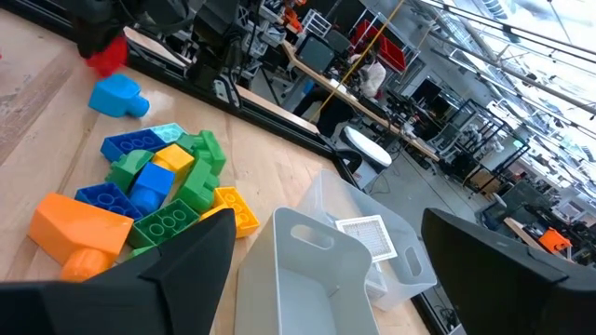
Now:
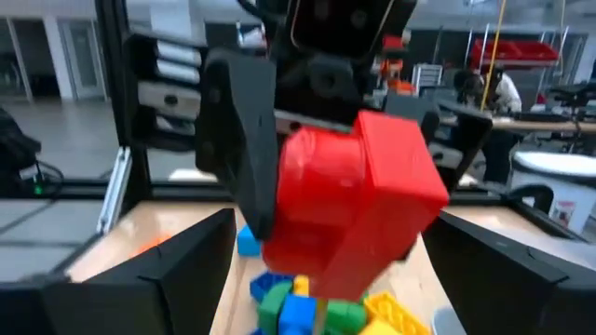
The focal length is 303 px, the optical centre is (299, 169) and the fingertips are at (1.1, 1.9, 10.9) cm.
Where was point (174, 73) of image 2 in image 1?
out of view
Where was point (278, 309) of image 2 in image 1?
[137, 171]
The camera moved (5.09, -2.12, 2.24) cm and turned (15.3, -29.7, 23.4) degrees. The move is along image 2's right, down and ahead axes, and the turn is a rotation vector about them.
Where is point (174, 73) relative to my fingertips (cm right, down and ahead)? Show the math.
In image 1: out of view, so can't triangulate
Depth ≈ 14.0 cm
Right of the camera = (x - centre x) * depth / focal length = (174 - 299) * 14.0 / 303 = -5.8 cm
Down from the camera = (y - centre y) * depth / focal length = (73 - 169) * 14.0 / 303 = -4.4 cm
From the fingertips = (right, down, depth) - fingertips = (-5.8, -4.4, 14.0) - (1.1, 1.9, 10.9) = (-6.9, -6.3, 3.1) cm
Would the fingertips close on that exact spot? no
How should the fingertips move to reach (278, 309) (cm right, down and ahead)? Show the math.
In image 1: (137, 171)
Lens distortion: small
Corrected for the turn = (137, 171) rotated by (-15.3, 29.7, -23.4) degrees = (330, 279)
Disparity in x = 330 - 278 = 52 px
Pixels from centre = 330 - 299 = 31 px
Depth = (focal length * move right - pixels from centre * move ahead) / disparity = (303 * 5.09 - 31 * 2.24) / 52 = (1542.27 - 69.44) / 52 = 1472.83 / 52 = 28.3 cm
Right of the camera = (x - centre x) * depth / focal length = (278 - 299) * 28.3 / 303 = -2.0 cm
Down from the camera = (y - centre y) * depth / focal length = (309 - 169) * 28.3 / 303 = 13.1 cm
From the fingertips = (right, down, depth) - fingertips = (-2.0, 13.1, 28.3) - (1.1, 1.9, 10.9) = (-3.1, 11.2, 17.4) cm
Would the fingertips close on that exact spot? no
